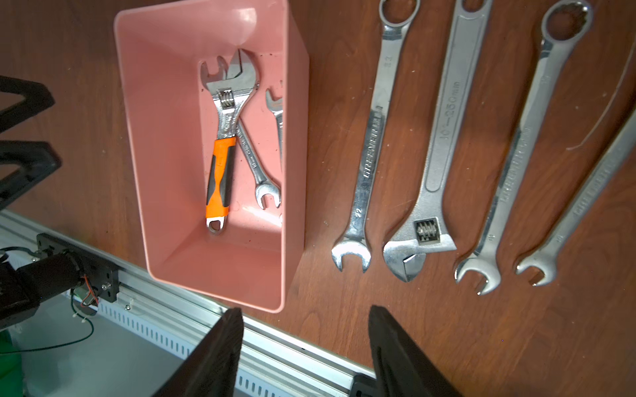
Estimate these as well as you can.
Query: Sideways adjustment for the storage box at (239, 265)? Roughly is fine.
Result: From here, 8 centimetres to the left.
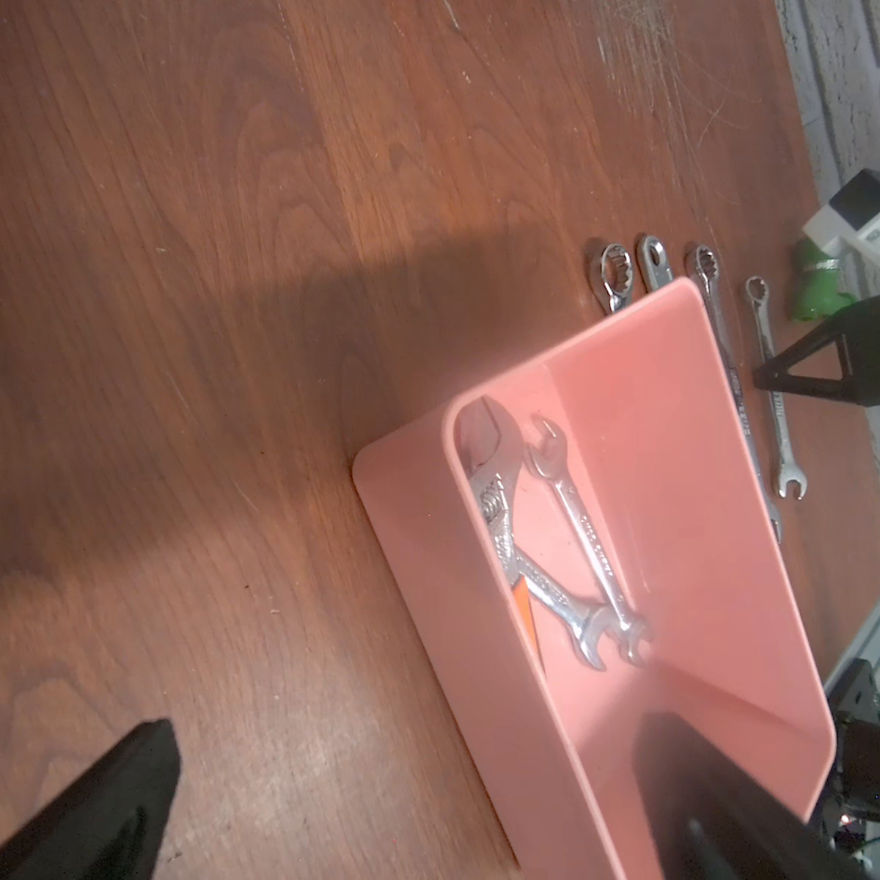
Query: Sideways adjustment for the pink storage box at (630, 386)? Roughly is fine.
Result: From here, 11 centimetres to the right.
